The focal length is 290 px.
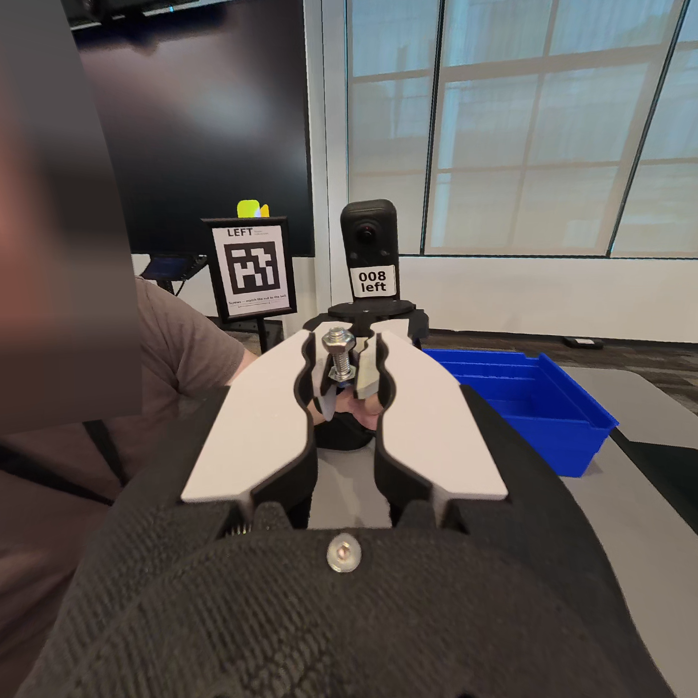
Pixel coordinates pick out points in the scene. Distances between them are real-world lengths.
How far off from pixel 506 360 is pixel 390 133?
106.96 inches

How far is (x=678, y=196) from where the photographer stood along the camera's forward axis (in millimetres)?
2281

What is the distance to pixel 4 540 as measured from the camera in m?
0.258

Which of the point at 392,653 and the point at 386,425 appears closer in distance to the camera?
the point at 392,653

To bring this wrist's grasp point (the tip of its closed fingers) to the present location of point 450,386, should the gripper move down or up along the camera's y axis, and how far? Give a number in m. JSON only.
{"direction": "down", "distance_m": 0.019}

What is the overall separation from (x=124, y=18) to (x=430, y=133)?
2.086m

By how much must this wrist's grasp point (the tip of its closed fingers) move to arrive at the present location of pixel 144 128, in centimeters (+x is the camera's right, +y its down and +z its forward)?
(-98.1, -105.6, 126.4)

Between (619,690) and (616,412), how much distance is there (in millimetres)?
695

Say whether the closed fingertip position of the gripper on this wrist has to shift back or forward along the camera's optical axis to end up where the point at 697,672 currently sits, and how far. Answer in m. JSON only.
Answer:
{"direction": "forward", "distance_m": 0.089}

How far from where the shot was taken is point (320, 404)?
0.183 metres

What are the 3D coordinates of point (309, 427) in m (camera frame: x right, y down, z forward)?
(-0.011, 0.021, 0.079)

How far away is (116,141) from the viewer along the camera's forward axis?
1462mm

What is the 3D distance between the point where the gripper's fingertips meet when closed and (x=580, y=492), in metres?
0.440

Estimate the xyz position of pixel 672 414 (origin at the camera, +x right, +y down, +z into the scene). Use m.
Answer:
(0.594, 0.120, 0.538)

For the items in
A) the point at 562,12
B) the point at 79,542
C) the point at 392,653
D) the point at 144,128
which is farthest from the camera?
the point at 562,12

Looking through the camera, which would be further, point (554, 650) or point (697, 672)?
point (697, 672)

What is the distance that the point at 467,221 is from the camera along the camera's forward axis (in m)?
2.654

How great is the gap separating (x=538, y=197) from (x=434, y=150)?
96.5 centimetres

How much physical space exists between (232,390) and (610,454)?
1.923 ft

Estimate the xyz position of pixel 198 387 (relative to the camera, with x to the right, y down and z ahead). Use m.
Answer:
(-0.221, 0.057, 0.430)

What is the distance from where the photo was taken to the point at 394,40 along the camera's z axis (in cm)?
228.7

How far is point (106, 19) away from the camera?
4.038 feet

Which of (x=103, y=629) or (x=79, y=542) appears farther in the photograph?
(x=79, y=542)

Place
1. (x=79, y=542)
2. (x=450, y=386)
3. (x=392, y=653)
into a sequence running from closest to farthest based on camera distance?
(x=392, y=653) → (x=450, y=386) → (x=79, y=542)

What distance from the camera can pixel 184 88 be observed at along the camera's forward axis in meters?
1.307

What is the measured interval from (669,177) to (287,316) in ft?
10.849

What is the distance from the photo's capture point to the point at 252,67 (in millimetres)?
1222
